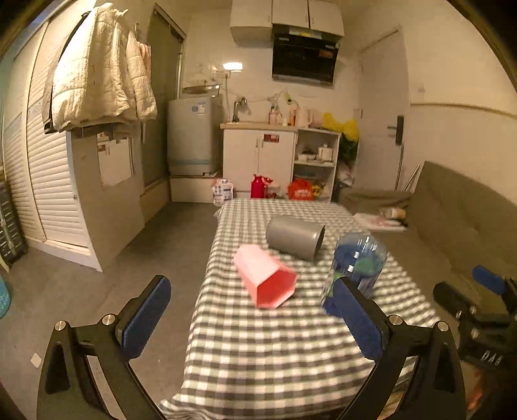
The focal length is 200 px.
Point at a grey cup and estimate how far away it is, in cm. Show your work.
Location: (294, 236)
Edges: (289, 254), (298, 218)
Size in the image = sqrt((298 - 289)^2 + (254 - 218)^2) = 37 px
True size: about 7.0 cm
Distance = focal length * true size / size in the image = 200 * 7.0 / 37 = 37.8 cm
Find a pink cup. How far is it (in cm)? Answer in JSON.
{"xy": [265, 277], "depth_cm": 23.6}
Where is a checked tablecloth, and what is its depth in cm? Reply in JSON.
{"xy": [258, 355], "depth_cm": 19.1}
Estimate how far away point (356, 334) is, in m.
0.073
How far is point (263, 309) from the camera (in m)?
0.256
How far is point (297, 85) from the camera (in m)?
1.869
